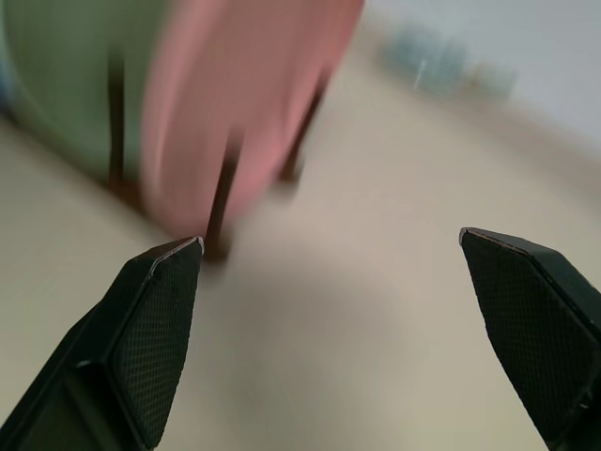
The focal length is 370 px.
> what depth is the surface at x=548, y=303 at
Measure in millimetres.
Approx. 67 millimetres
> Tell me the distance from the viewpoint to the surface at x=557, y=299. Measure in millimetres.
Approx. 65 millimetres
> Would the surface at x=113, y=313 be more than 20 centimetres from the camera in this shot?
No
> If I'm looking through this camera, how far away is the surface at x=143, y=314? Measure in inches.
Approx. 2.6 inches
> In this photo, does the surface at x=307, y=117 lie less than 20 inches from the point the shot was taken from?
Yes
